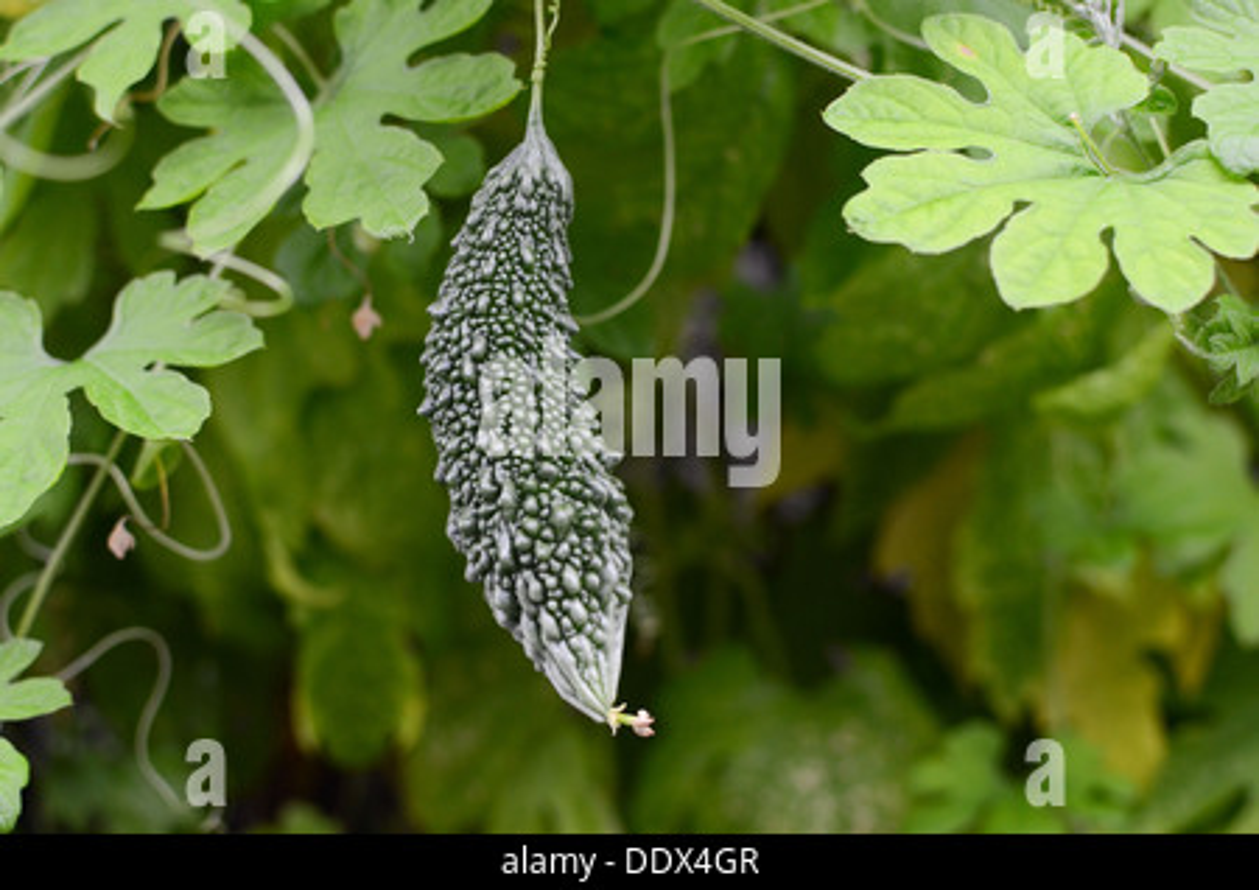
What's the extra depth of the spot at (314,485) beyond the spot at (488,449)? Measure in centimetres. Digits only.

30.1

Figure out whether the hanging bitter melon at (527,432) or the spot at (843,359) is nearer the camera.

hanging bitter melon at (527,432)

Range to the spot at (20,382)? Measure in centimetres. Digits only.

68.2

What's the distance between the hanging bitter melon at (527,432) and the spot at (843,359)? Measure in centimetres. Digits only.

28.1

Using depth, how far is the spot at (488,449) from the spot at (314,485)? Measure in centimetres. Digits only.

31.5

